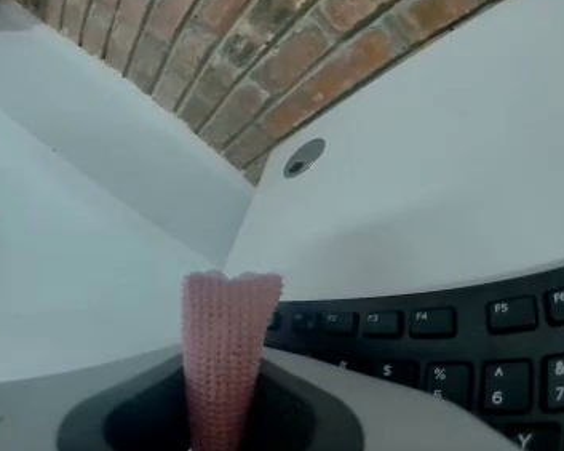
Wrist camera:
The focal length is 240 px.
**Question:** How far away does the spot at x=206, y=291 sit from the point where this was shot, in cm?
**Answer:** 6.9

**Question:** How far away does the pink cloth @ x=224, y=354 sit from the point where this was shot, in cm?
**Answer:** 6.7

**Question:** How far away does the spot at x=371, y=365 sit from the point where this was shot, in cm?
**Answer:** 9.0

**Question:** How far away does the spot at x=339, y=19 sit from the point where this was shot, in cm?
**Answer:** 25.1

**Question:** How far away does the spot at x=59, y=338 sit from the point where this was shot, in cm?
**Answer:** 28.5

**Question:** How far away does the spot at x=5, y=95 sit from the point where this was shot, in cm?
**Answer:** 20.0

